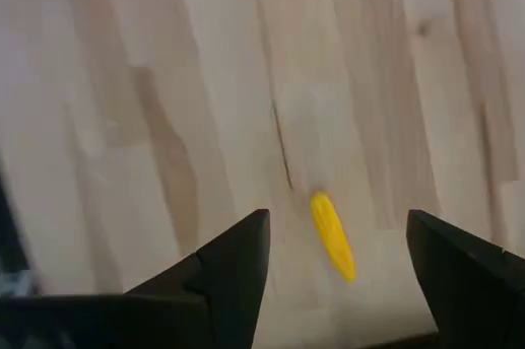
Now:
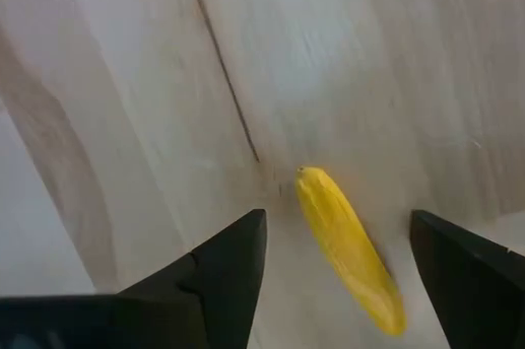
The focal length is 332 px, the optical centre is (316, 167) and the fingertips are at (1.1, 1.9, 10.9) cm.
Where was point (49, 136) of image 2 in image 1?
[173, 162]
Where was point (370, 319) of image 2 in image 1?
[339, 274]
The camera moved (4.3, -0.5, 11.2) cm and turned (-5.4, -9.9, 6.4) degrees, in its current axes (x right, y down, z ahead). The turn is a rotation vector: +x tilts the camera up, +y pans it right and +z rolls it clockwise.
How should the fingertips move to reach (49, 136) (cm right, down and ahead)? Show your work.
Match in image 1: (173, 162)
Lens distortion: small
With the camera's turn undone = (173, 162) rotated by (5.4, 9.9, -6.4) degrees = (235, 144)
Shift in x = 235 - 49 = 186 px
Pixels from centre = 235 - 316 = -81 px
Depth = (focal length · move right - pixels from centre · move ahead) / shift = (332 · 4.3 - (-81) · 11.2) / 186 = (1427.6 - (-907.2)) / 186 = 2334.8 / 186 = 12.6 cm
Right of the camera ≈ -10.3 cm
Down from the camera ≈ -1.2 cm
From the fingertips = (right, down, depth) - fingertips = (-10.3, -1.2, 12.6) - (1.1, 1.9, 10.9) = (-11.4, -3.1, 1.7) cm
Between the fingers? no
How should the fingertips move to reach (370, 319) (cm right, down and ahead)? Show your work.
Match in image 1: (339, 274)
Lens distortion: small
With the camera's turn undone = (339, 274) rotated by (5.4, 9.9, -6.4) degrees = (407, 237)
Shift in y = 237 - 319 = -82 px
Pixels from centre = 237 - 167 = 70 px
Depth = (focal length · move down - pixels from centre · move ahead) / shift = (332 · (-0.5) - 70 · 11.2) / (-82) = (-166 - 784) / (-82) = -950 / (-82) = 11.6 cm
Right of the camera = (x - centre x) · depth / focal length = (370 - 316) · 11.6 / 332 = 1.9 cm
Down from the camera = (y - centre y) · depth / focal length = (319 - 167) · 11.6 / 332 = 5.3 cm
From the fingertips = (right, down, depth) - fingertips = (1.9, 5.3, 11.6) - (1.1, 1.9, 10.9) = (0.8, 3.4, 0.7) cm
Between the fingers? no
